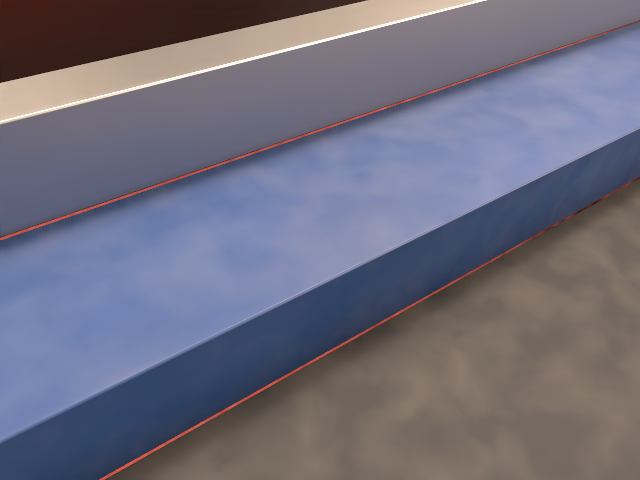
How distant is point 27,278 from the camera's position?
367 mm

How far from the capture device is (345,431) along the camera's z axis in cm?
36.6

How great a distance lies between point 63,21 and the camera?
8.722ft

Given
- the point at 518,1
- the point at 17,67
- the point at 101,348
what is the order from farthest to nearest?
the point at 17,67
the point at 518,1
the point at 101,348

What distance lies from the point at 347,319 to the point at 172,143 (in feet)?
0.600

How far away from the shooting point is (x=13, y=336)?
1.085ft

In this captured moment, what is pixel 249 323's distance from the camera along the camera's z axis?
345 millimetres

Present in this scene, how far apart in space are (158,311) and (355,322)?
0.139 m

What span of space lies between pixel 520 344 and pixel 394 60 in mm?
271

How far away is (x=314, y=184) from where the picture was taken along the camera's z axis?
17.85 inches

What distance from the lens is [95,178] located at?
1.362 ft

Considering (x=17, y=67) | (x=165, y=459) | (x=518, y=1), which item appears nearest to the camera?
(x=165, y=459)

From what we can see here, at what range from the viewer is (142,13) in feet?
9.349

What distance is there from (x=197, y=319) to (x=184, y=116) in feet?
0.543

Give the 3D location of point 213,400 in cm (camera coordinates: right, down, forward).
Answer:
(-6.6, 9.9, 36.4)

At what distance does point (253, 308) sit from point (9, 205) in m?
0.181

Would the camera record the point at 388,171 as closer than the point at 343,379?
No

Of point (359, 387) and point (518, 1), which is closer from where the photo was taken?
point (359, 387)

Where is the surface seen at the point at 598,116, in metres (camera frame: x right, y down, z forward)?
(0.259, -0.115, 0.548)

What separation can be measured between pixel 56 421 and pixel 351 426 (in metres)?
0.171

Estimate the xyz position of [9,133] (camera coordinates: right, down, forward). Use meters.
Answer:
(-0.192, -0.066, 0.365)

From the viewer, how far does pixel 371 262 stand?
15.27 inches
